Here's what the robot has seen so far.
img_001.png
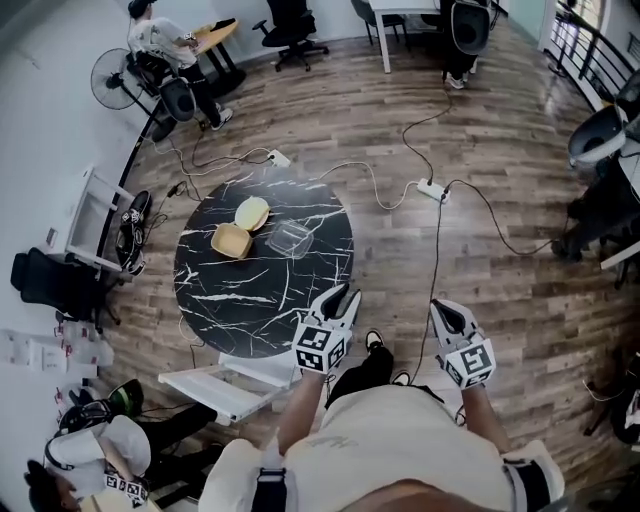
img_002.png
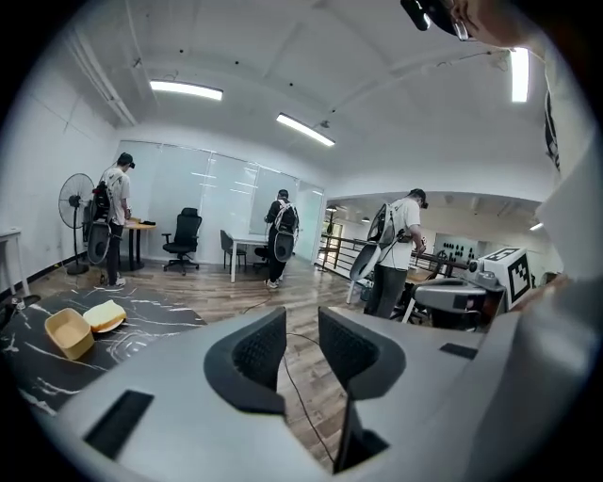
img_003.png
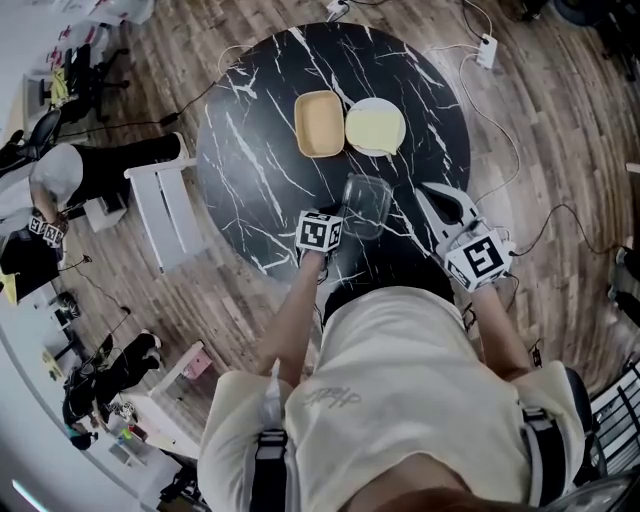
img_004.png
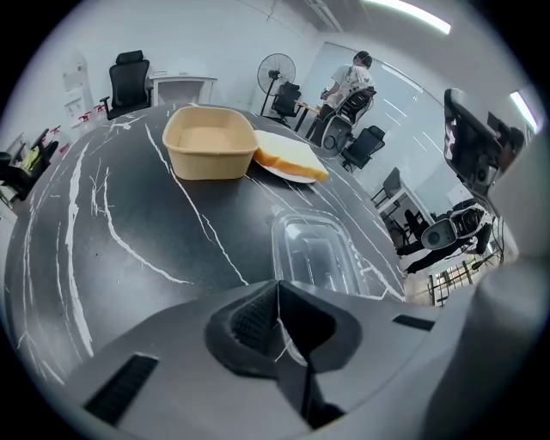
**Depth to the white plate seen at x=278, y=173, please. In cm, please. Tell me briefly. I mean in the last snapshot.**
Looks like 19 centimetres.

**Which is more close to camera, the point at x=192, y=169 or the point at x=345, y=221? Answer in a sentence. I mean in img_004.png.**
The nearer one is the point at x=192, y=169.

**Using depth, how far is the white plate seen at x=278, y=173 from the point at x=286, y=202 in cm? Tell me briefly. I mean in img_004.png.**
5 centimetres

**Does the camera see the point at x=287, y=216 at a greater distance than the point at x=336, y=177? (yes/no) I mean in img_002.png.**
no

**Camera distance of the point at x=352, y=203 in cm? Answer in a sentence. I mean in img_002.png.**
The point at x=352, y=203 sits about 406 centimetres away.

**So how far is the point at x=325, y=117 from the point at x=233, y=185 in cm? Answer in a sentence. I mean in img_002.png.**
I get 251 centimetres.

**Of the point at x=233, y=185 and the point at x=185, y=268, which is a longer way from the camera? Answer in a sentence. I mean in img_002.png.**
The point at x=233, y=185 sits farther back.

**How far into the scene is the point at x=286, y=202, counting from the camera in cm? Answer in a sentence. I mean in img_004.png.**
That's 18 centimetres.

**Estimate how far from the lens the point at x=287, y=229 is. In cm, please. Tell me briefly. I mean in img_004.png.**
Depth: 15 centimetres.

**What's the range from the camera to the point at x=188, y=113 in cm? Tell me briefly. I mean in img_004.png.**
16 centimetres, roughly.

